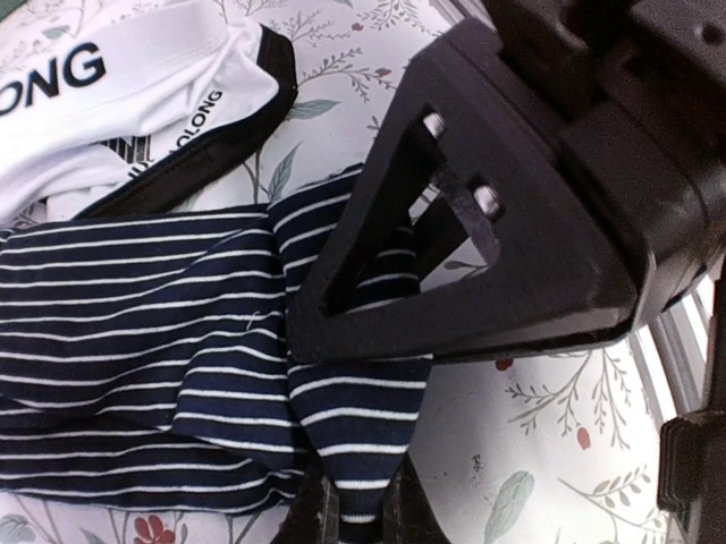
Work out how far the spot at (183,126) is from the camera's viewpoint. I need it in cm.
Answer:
Its depth is about 13.5 cm.
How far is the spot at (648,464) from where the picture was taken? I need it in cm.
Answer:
The spot at (648,464) sits about 10.9 cm away.
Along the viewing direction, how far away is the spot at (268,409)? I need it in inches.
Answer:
Somewhere near 3.5 in.
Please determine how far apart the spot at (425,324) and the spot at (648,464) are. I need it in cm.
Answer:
Straight line: 12.8 cm.
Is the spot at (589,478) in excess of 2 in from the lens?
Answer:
yes
